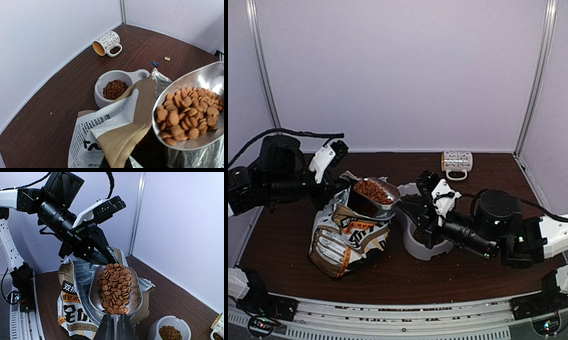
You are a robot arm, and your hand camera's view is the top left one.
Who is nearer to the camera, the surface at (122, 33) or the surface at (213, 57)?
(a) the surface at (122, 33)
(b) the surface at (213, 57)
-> (b) the surface at (213, 57)
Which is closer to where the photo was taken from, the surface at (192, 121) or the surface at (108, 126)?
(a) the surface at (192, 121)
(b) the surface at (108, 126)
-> (a) the surface at (192, 121)
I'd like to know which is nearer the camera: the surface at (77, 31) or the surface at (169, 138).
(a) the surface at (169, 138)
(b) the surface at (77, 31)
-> (a) the surface at (169, 138)
